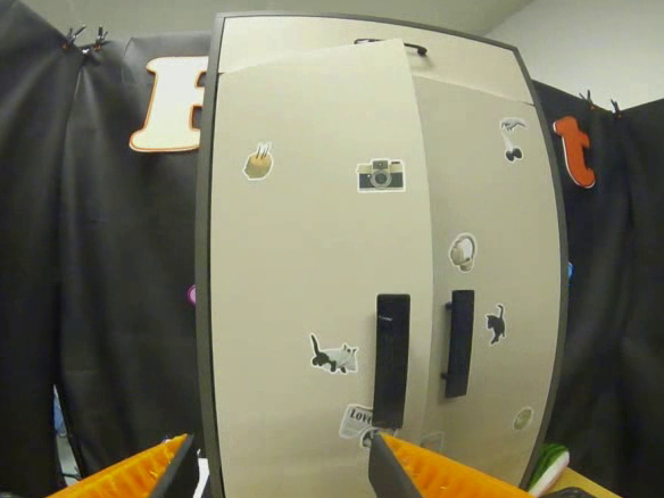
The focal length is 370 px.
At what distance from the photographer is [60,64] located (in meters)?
0.581

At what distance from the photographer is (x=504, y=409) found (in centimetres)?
41.5

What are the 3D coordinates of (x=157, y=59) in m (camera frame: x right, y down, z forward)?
(-0.405, -0.549, 0.713)

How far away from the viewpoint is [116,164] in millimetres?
699

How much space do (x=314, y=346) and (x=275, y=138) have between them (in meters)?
0.268

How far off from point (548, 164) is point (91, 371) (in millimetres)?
983

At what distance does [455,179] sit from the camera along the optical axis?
0.439 metres

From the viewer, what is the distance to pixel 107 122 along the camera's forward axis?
0.698m

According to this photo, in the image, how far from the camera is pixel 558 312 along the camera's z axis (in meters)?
0.439

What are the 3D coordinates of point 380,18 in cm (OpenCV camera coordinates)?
(9.3, -42.4, 47.6)

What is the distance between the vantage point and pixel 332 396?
36.4cm

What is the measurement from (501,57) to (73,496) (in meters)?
0.736

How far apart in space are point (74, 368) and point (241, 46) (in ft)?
2.578

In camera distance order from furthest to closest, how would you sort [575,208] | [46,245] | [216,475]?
[575,208], [46,245], [216,475]

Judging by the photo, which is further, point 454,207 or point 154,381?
point 154,381

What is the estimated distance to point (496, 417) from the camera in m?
0.411

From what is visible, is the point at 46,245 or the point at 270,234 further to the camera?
the point at 46,245
